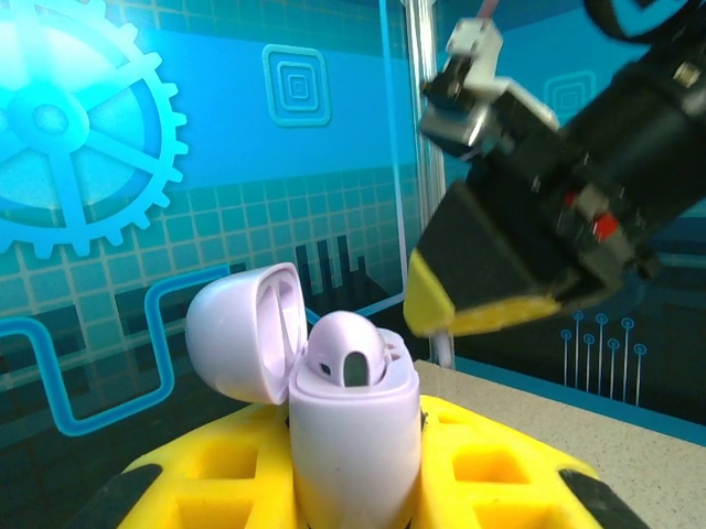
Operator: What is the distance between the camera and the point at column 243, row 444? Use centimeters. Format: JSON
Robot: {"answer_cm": 7.1}
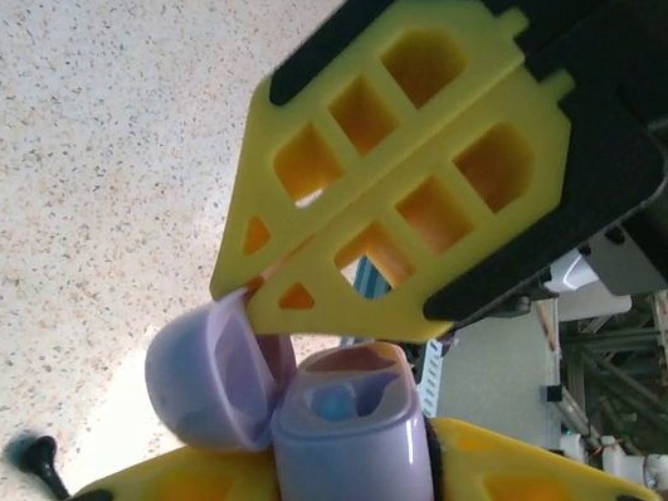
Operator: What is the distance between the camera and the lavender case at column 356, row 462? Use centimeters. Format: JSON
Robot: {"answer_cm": 5.9}
